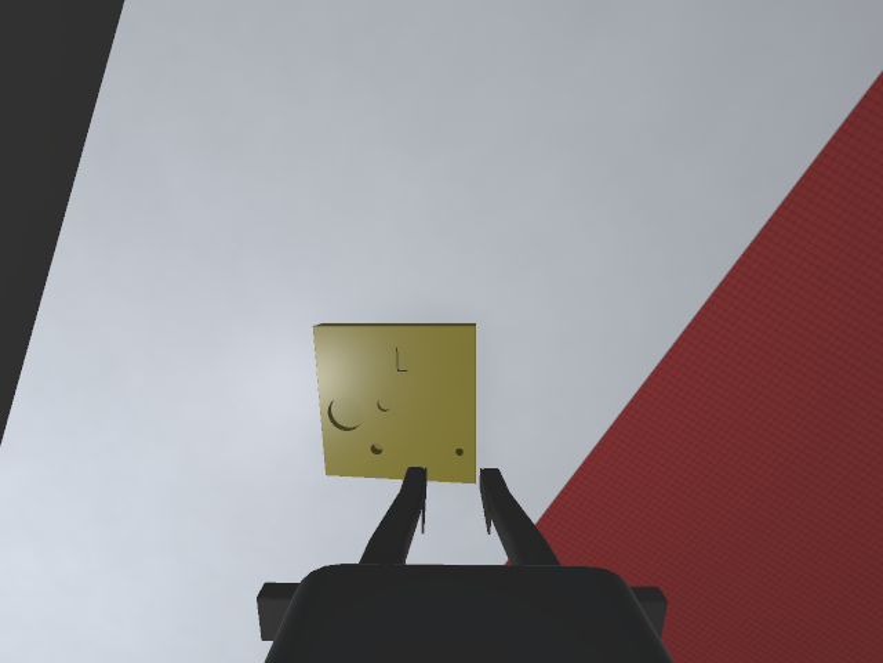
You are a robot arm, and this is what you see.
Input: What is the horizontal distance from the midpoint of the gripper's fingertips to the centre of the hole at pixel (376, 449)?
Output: About 84 mm.
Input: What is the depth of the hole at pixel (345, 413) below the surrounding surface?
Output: About 7 mm.
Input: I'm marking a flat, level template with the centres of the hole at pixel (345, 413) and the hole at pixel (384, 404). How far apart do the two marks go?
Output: About 36 mm.
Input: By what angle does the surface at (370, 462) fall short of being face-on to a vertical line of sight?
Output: About 1°.
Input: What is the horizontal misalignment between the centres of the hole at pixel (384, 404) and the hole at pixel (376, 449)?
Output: About 42 mm.
